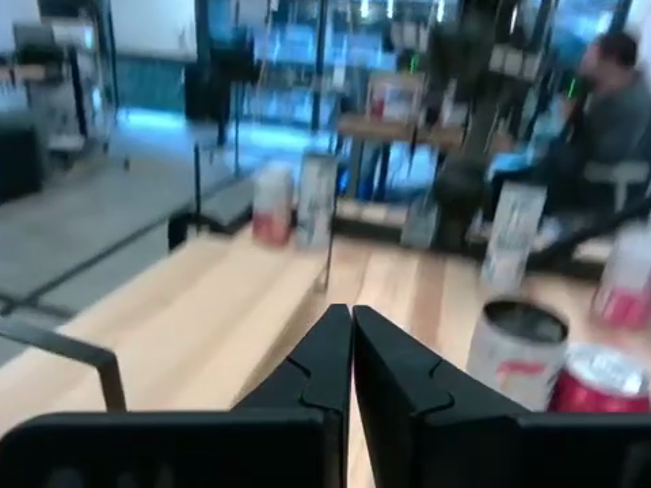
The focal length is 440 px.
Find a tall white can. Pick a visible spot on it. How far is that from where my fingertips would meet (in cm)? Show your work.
Where the fingertips would meet: pixel (350, 325), depth ≈ 11.0 cm
Tall white can: pixel (319, 182), depth ≈ 68.3 cm
Ahead = object depth - fingertip depth = 68.3 - 11.0 = 57.3 cm
Right of the fingertips ≈ 0.6 cm
Down from the fingertips ≈ -12.2 cm
Distance = √(ahead² + right² + down²) = √(57.3² + 0.6² + (-12.2)²) = 58.6 cm
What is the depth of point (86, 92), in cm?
398.2
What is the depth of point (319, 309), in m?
0.569
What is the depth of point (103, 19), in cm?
419.9
